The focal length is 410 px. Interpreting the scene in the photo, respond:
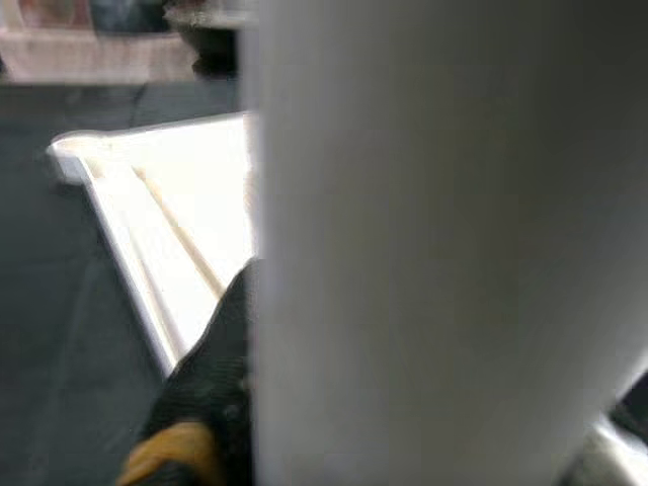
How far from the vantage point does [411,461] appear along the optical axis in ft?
0.21

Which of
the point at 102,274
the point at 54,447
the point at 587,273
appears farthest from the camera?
the point at 102,274

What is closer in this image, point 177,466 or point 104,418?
point 177,466

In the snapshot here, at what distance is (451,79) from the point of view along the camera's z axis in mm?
44

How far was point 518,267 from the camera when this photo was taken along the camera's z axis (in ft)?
0.17

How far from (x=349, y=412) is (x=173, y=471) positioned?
0.03 meters

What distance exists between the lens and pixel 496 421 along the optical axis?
63 millimetres

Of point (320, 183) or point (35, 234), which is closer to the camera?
point (320, 183)

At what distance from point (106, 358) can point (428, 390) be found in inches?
9.78

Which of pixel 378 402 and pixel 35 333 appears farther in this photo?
pixel 35 333

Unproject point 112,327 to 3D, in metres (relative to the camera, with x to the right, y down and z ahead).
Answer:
(-0.143, 0.058, 0.270)

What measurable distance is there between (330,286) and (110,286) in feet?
0.95

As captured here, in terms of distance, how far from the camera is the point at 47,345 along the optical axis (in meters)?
0.26

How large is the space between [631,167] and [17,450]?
0.27 metres

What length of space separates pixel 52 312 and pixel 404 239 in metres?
0.30

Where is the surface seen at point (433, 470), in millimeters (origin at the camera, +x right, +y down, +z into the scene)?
(17, 37, 65)

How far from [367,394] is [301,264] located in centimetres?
2.3

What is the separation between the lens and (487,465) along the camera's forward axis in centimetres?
6.6

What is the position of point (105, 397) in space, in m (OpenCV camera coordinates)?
(-0.126, 0.089, 0.230)

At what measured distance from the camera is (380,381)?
0.201 feet

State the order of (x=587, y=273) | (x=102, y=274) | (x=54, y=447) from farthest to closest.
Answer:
(x=102, y=274)
(x=54, y=447)
(x=587, y=273)

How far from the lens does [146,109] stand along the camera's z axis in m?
0.59

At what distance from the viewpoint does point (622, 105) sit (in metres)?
0.04
